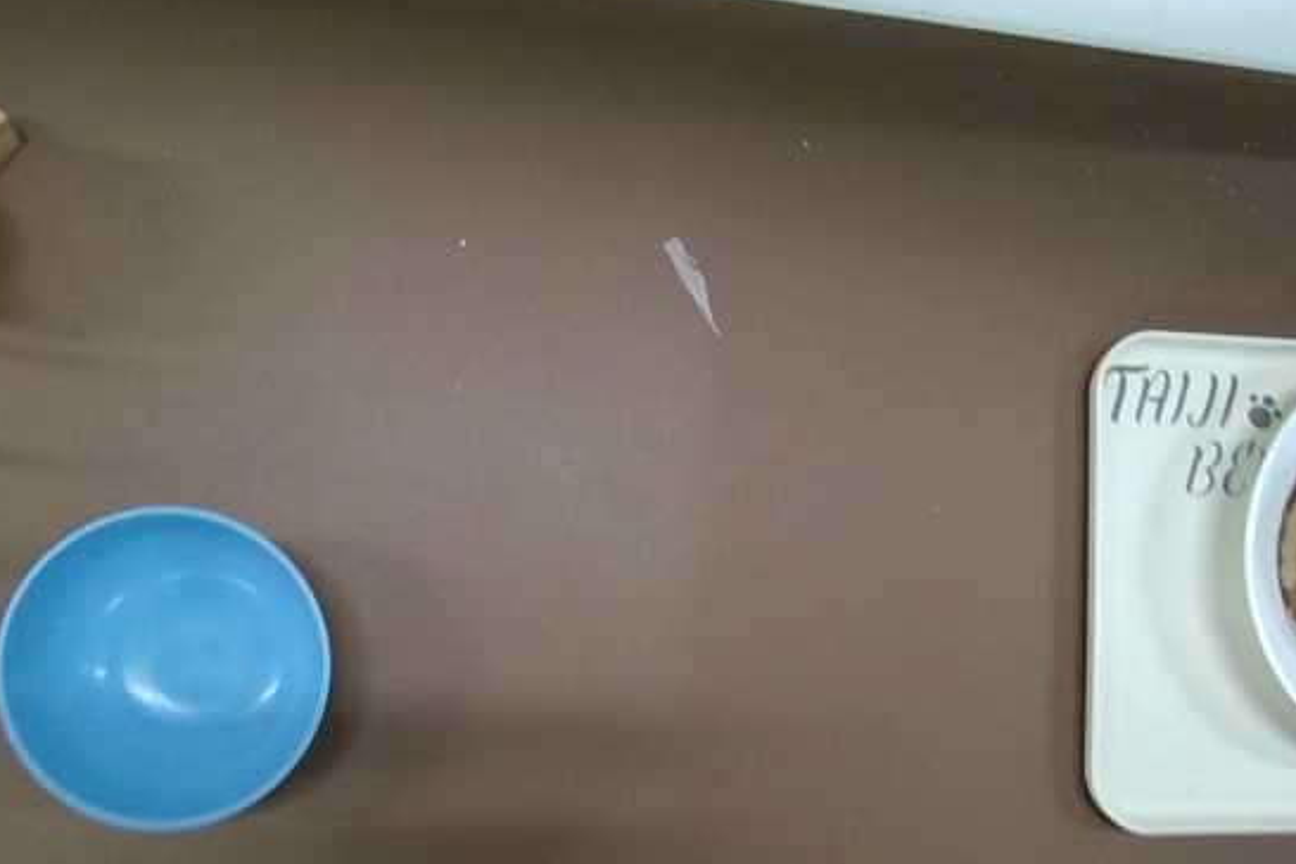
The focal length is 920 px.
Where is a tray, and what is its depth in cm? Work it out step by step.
Position in the image: (1199, 744)
Edge pixels: (1211, 335), (1211, 831)
Size in pixels = 831 - 335 = 496 px
True size ≈ 26.8 cm
Distance = focal length · true size / size in pixels = 920 · 26.8 / 496 = 49.7 cm
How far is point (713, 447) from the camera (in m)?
0.46
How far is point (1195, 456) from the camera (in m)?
0.49
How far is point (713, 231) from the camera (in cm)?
46.7
